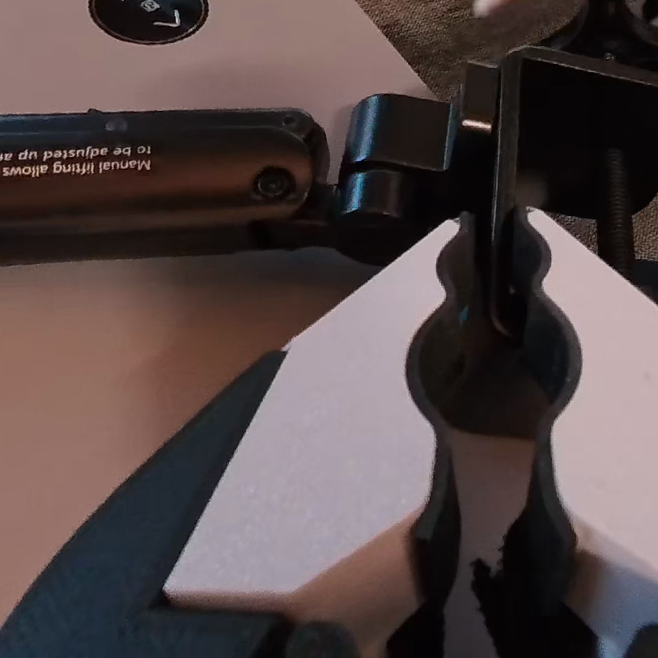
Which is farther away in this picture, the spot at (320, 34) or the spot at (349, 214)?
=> The spot at (320, 34)
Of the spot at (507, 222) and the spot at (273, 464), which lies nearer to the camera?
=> The spot at (273, 464)
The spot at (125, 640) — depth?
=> 7 centimeters
